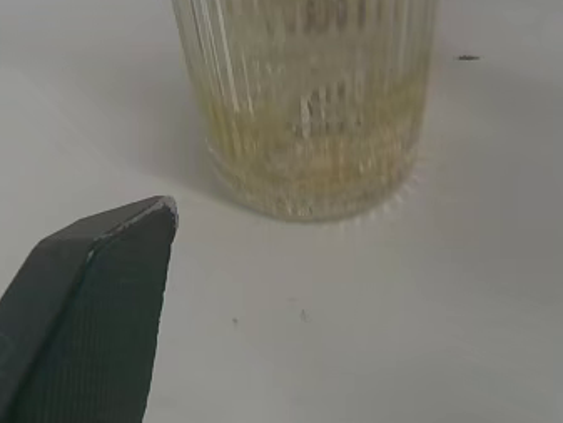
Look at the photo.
(1) Looking at this photo, what's the depth of the spot at (385, 325) (cm)? Digits only.
Solution: 16.3
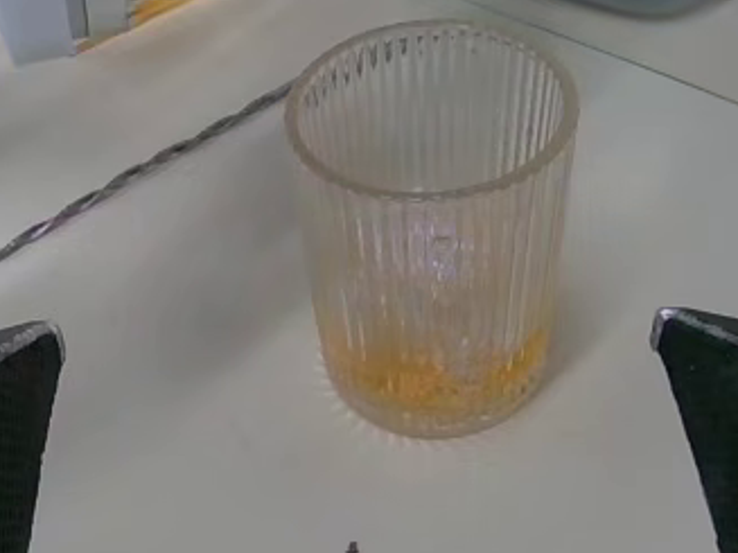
(2) Looking at this photo, what's the depth of the spot at (416, 267) (cm)? Digits only.
Solution: 20.5
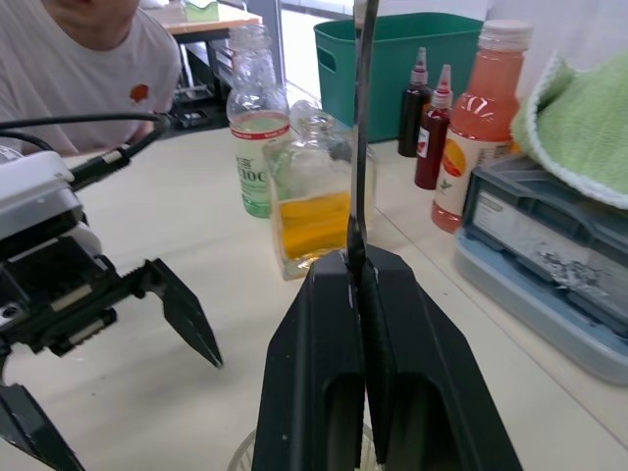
(3) Looking at this photo, what's the depth of the spot at (598, 348) (cm)? Digits only.
Solution: 25.4
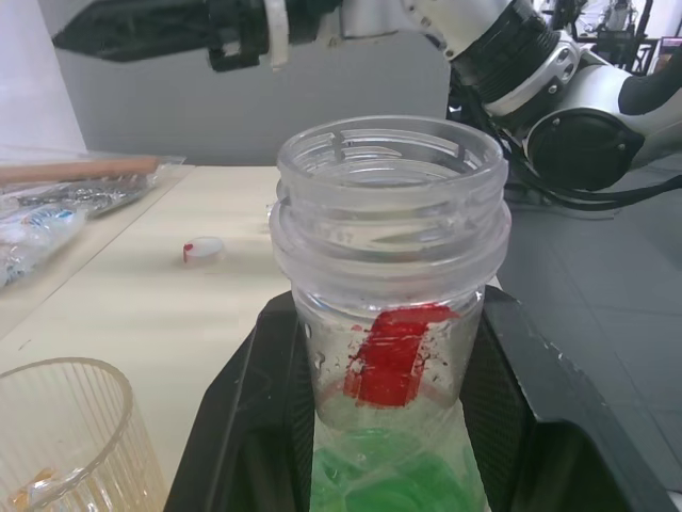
(4) Looking at this photo, what's the depth of the spot at (38, 79) (cm)? Digits only.
Solution: 73.9
